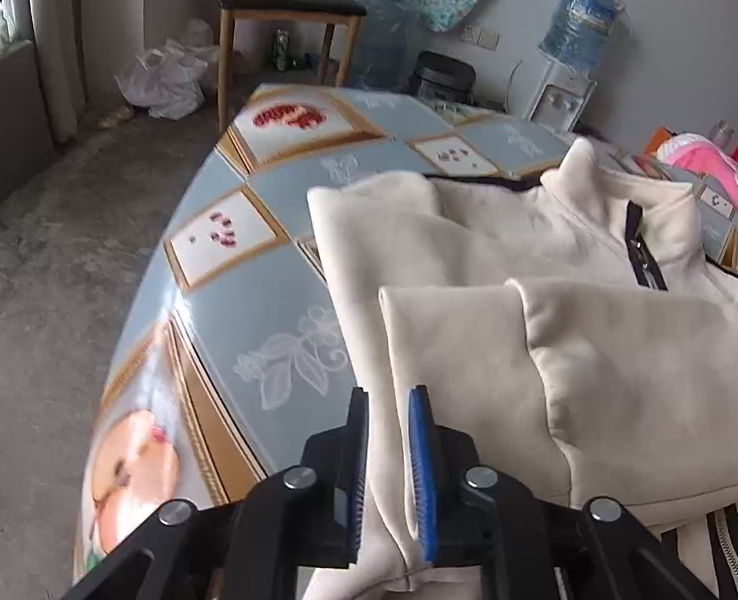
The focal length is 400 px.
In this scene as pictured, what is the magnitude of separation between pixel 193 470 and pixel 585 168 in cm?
32.8

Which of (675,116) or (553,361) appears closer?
(553,361)

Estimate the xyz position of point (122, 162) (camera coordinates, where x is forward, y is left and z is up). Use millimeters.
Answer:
(915, 680, 377)

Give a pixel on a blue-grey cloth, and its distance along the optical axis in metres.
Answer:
(252, 316), 0.188 metres

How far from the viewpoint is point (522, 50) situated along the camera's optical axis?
1454 mm

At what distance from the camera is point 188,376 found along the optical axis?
16.6 centimetres

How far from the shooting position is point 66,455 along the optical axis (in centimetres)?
49.1

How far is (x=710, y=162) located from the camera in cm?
51.4

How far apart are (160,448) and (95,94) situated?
1547 mm

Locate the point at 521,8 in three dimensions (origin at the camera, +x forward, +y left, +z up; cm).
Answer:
(130.3, -63.6, 125.1)

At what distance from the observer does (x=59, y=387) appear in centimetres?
55.4

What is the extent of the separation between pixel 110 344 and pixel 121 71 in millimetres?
967

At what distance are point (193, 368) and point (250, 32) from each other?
4.987 feet

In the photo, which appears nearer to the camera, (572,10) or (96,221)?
(96,221)

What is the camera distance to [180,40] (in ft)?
3.56

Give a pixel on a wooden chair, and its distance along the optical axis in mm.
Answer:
(292, 1), 831 mm

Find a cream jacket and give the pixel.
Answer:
[612, 335]

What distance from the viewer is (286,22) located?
1329mm

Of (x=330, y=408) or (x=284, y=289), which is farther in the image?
(x=284, y=289)

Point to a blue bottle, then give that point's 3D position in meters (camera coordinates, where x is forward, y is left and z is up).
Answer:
(579, 27), at (1.172, -0.826, 1.088)

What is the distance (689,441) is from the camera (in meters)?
0.13
